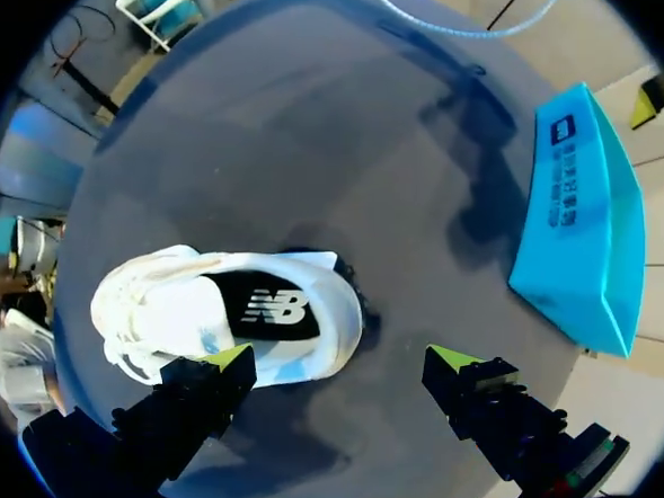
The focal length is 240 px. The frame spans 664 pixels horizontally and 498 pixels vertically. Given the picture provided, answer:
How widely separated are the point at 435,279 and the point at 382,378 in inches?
4.69

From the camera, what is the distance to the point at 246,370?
96 millimetres

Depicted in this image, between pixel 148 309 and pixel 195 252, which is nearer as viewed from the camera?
pixel 148 309

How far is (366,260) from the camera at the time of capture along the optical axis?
0.750 feet

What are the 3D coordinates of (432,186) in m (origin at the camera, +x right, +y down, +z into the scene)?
(0.109, -0.070, 0.239)

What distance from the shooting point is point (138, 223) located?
0.702 feet

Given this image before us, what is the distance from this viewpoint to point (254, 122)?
0.231 m

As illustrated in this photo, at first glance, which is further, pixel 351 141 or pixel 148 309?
pixel 351 141

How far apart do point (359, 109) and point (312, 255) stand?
0.574 feet

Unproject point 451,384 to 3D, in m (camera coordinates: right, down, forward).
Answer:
(0.044, 0.050, 0.069)

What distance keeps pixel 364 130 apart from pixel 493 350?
0.312 metres

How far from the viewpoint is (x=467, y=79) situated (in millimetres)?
259

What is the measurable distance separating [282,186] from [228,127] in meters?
0.104

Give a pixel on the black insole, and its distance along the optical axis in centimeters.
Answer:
[262,307], 18.0 centimeters

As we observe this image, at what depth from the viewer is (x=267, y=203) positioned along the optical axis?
0.226 m

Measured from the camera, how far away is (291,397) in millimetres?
214

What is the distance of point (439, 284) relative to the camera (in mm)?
232

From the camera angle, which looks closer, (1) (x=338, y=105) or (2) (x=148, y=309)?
(2) (x=148, y=309)
